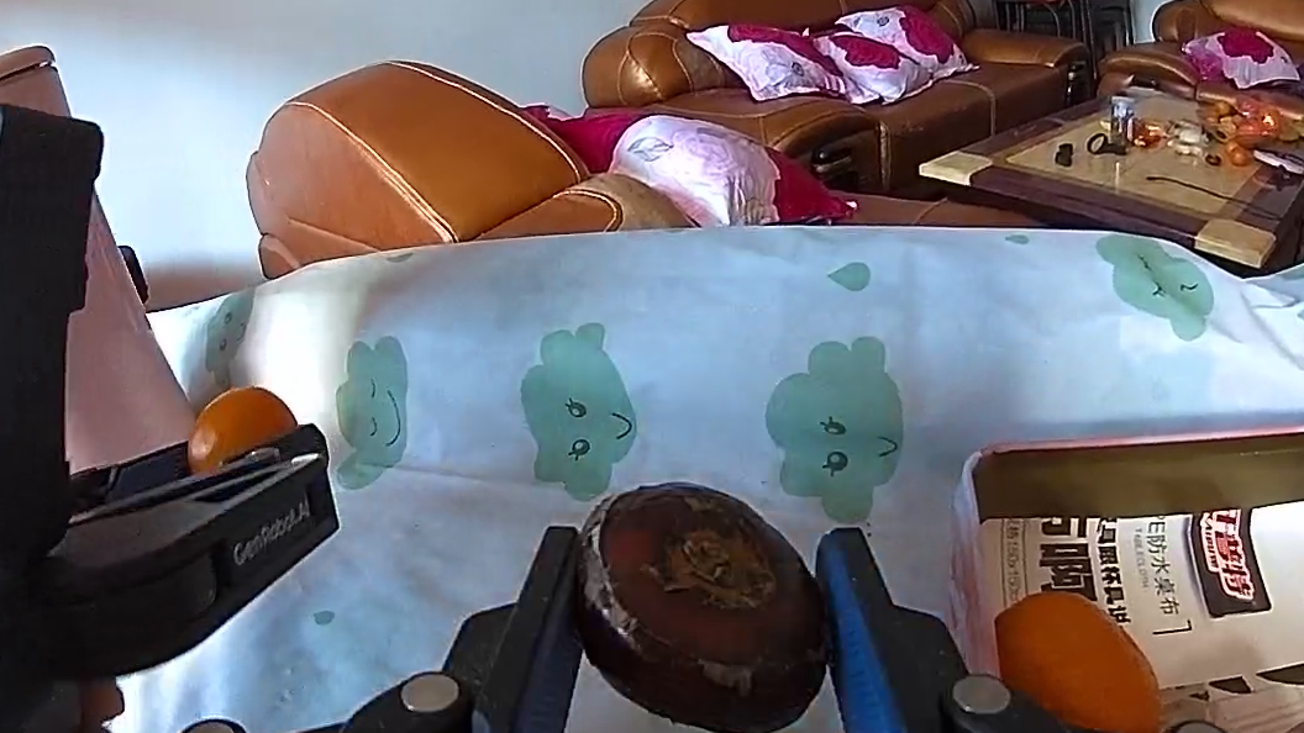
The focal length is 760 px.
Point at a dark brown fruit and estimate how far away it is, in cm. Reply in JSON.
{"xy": [699, 604], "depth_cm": 9.9}
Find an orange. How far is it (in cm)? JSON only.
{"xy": [240, 420], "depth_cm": 20.0}
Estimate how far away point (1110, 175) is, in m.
1.438
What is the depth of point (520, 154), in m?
1.137
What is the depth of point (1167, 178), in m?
1.396
